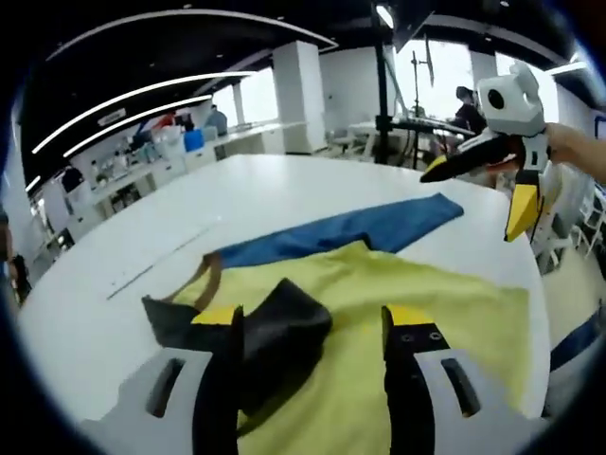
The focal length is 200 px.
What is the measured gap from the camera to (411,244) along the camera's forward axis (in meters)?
0.258

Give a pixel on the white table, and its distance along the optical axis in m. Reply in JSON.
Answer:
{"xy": [284, 190], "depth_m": 0.470}

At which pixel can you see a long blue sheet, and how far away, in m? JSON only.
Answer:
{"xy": [379, 226], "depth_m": 0.299}

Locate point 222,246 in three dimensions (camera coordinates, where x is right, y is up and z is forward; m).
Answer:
(-0.140, -0.039, 0.298)

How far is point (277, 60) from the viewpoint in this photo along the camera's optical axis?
10.981 feet

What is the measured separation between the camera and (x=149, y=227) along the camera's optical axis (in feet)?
1.285

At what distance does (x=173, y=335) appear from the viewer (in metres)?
0.140

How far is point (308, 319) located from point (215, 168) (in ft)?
2.732

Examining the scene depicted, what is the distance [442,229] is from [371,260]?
0.524ft

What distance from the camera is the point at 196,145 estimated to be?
2.007 metres

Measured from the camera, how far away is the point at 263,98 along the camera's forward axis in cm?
445.9

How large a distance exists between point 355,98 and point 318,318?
478.0 centimetres

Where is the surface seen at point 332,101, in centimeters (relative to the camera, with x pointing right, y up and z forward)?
(51.7, 286.2, 414.6)

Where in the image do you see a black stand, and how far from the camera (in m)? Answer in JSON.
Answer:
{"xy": [383, 95], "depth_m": 0.614}

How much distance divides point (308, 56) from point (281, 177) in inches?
172.48

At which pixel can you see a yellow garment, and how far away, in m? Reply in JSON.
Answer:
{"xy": [436, 313], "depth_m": 0.157}

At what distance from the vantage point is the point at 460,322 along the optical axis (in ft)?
0.456

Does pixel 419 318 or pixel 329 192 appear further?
pixel 329 192

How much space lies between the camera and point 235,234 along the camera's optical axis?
32.6 cm

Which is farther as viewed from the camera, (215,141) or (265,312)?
(215,141)

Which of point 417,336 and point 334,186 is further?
point 334,186
